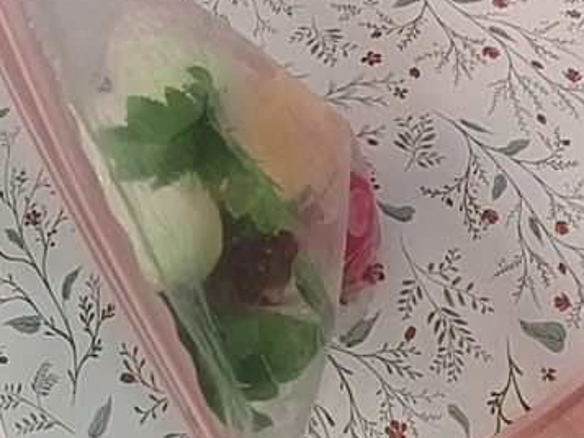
Where along the depth axis is the spot at (285, 2), counting from the camera? Use cm.
=> 51.4 centimetres
Please identify which of the spot at (494, 196) and the spot at (465, 75) is nearest the camera.
=> the spot at (494, 196)
Estimate the camera's range to the spot at (540, 407). Use cm.
=> 28.3 centimetres
Can you tell if the spot at (548, 417) is more than 40 centimetres away from the camera?
=> no
Let me know the depth of the spot at (534, 162). Use cm.
=> 39.0 centimetres
For this image, determine the depth of the spot at (435, 128). Use cm.
=> 41.5 centimetres
how far is the spot at (435, 128) from the spot at (534, 162) in real life
Use cm.
=> 7.9 centimetres
